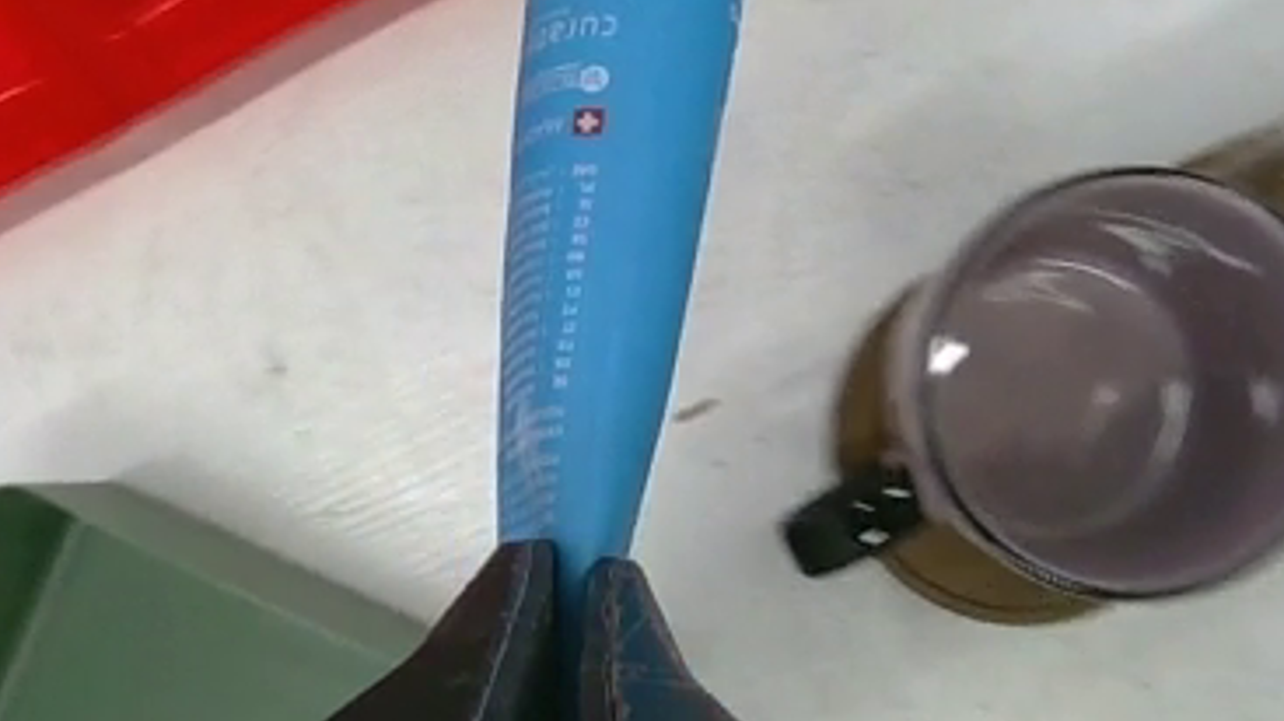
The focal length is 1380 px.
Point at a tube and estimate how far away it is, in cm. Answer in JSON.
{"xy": [624, 96], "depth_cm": 16.3}
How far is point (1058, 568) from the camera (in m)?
0.284
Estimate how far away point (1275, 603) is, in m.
0.386
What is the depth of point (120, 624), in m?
0.409
